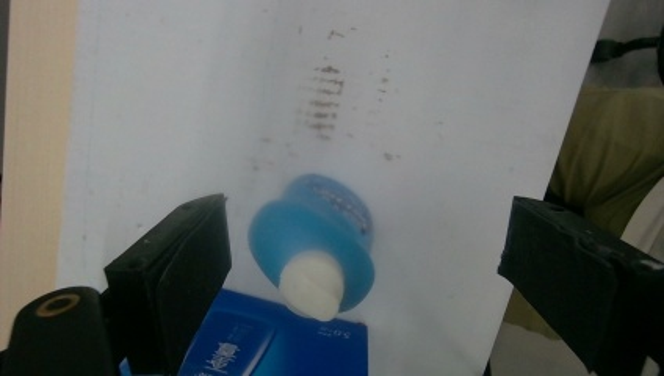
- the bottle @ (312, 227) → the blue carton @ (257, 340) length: 168 mm
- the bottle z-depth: 197 mm
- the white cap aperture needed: 33 mm
